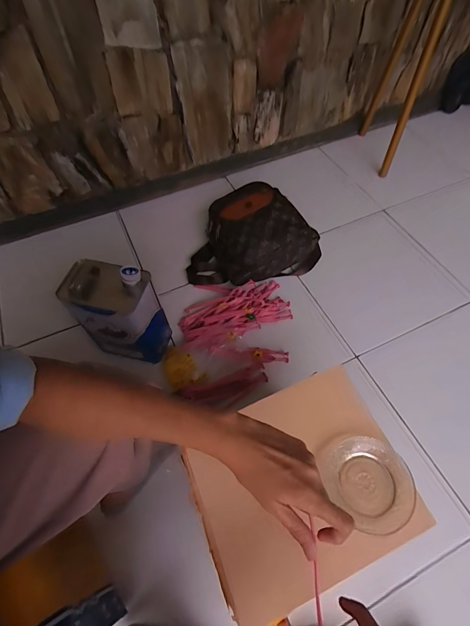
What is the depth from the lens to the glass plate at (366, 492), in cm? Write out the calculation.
Edges: (322, 483), (414, 483)
Actual span parallel to the image plane ≈ 12.4 cm
Span in pixels = 414 - 322 = 92 px
Focal length ≈ 330 px
Depth = focal length × actual span / span in pixels = 330 × 12.4 / 92 = 44.5 cm
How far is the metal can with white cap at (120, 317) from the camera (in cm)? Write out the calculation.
Edges: (56, 297), (157, 297)
Actual span parallel to the image plane ≈ 22.4 cm
Span in pixels = 157 - 56 = 101 px
Depth = focal length × actual span / span in pixels = 330 × 22.4 / 101 = 73.2 cm
